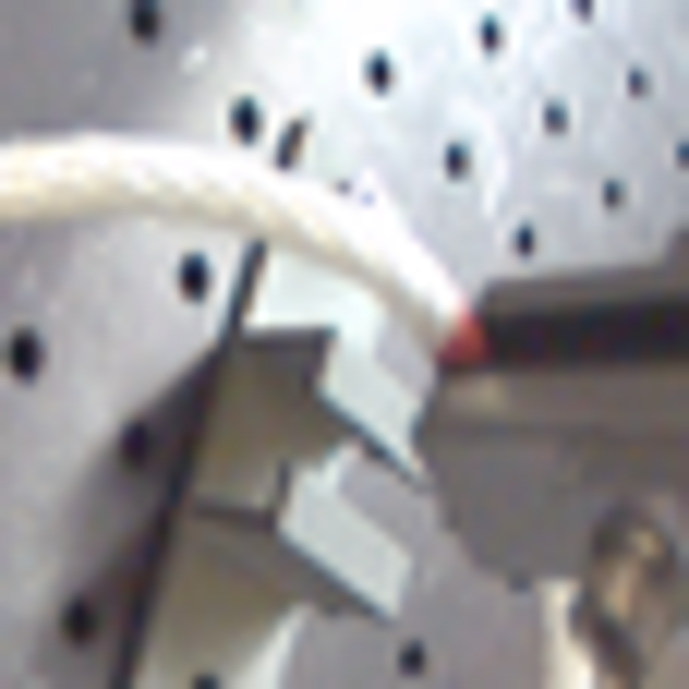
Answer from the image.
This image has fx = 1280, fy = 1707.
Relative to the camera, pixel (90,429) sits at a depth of twenty-one centimetres.
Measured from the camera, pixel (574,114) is thirty centimetres away.
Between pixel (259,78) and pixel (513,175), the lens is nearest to pixel (259,78).
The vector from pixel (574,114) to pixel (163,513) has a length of thirteen centimetres.
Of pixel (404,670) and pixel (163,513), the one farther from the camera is pixel (404,670).
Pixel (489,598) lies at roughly twenty-seven centimetres from the camera.
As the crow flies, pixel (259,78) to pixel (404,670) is ten centimetres.
